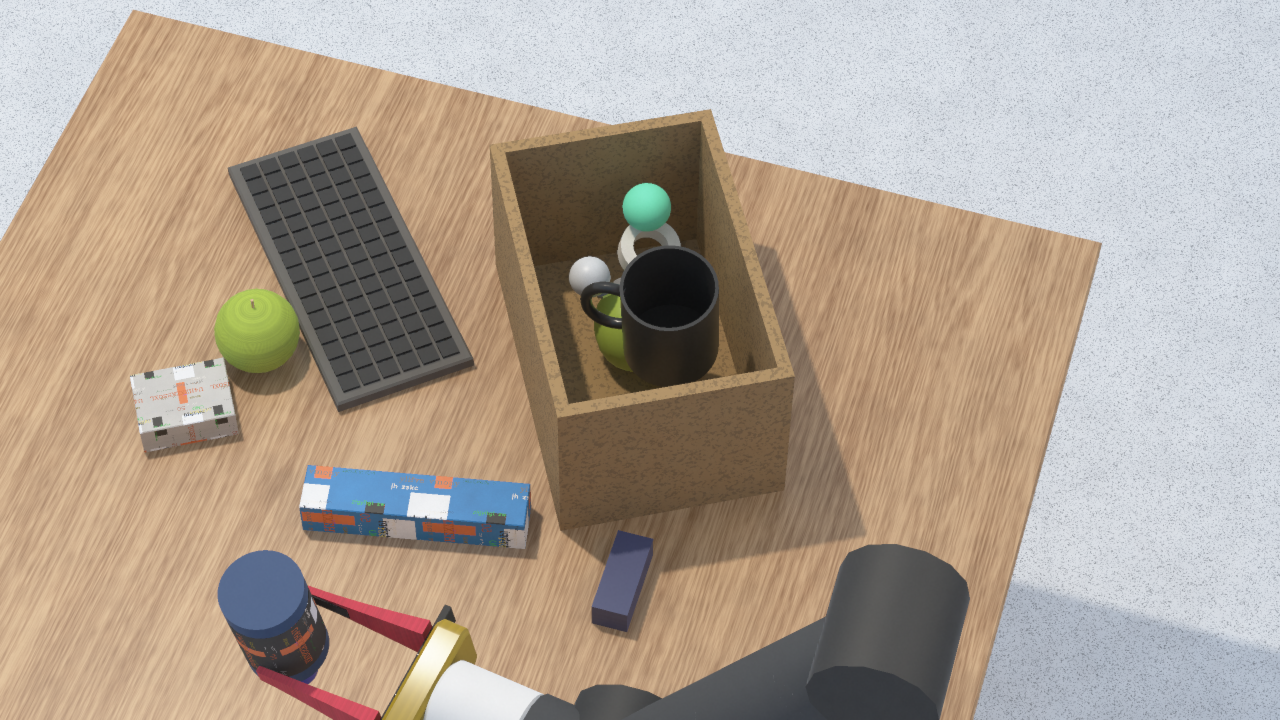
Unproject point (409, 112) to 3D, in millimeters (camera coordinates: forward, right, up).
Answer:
(2707, -223, 239)

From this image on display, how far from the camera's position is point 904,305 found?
257.3cm

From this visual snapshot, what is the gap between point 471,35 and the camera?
142.91 inches

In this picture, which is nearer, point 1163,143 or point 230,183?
point 230,183

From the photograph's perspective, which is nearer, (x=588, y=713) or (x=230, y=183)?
(x=588, y=713)

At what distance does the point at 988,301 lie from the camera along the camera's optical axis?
2.58 meters

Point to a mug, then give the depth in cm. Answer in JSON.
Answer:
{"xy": [664, 314], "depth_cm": 245.7}

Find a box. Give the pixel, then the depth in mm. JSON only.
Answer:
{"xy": [184, 404], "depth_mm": 2462}

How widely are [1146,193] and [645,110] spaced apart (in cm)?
63.7

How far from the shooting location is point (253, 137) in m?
2.69

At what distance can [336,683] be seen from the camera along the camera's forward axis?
7.652ft

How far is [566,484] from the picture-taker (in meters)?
2.37

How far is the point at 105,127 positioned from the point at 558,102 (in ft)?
3.18

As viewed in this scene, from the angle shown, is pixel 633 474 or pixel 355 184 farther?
pixel 355 184

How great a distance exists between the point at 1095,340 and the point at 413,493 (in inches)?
47.55

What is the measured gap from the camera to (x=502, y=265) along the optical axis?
2.53 metres

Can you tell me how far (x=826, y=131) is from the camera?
11.608 feet

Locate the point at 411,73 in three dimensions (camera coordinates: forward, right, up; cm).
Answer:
(359.0, -29.3, 36.7)

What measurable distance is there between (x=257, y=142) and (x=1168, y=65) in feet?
4.63
